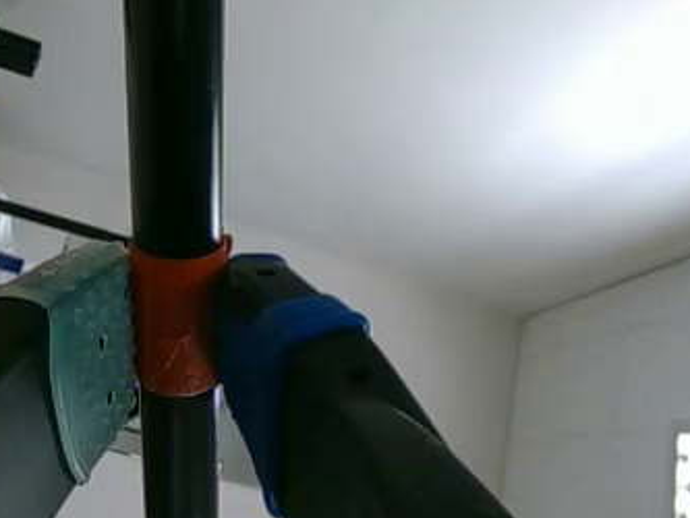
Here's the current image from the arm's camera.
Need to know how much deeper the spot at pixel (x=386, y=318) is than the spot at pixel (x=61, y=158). About 0.42 m.
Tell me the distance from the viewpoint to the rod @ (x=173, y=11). About 0.10 m.
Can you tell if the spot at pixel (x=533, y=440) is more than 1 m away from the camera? Yes.
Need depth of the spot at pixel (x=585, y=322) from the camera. About 2.74 m.
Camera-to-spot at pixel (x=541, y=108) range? About 1.86 m.
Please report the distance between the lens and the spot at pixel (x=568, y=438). About 2.61 m.
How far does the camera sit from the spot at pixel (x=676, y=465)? About 2.18 m.
